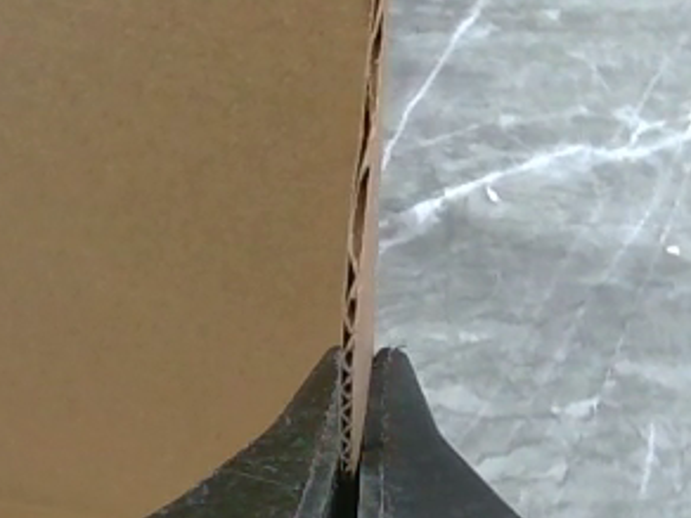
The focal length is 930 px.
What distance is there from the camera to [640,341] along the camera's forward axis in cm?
34.2

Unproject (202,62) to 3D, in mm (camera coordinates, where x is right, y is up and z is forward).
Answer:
(-20, 28, 133)

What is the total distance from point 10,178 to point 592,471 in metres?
0.23

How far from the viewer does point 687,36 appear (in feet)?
1.45

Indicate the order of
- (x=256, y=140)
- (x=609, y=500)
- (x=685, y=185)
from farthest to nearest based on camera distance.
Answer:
(x=685, y=185), (x=609, y=500), (x=256, y=140)

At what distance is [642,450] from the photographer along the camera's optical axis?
1.039 ft

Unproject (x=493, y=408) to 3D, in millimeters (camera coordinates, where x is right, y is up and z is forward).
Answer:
(53, -53, 329)

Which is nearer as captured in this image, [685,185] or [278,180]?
[278,180]

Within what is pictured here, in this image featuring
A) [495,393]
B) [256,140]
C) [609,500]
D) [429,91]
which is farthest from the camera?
[429,91]

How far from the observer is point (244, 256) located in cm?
15.2

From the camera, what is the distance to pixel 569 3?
0.46m

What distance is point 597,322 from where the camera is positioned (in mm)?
348

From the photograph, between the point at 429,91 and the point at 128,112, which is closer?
the point at 128,112

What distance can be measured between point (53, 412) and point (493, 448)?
18.0 centimetres

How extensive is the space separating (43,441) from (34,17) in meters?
0.09

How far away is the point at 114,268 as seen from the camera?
0.16m

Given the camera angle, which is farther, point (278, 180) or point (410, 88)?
point (410, 88)

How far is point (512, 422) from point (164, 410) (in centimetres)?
18.0

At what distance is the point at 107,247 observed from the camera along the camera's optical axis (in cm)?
15.6

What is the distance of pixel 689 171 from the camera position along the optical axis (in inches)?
15.43

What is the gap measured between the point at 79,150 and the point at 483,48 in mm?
325

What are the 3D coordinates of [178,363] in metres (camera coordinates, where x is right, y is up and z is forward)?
(-0.029, -0.018, 0.167)
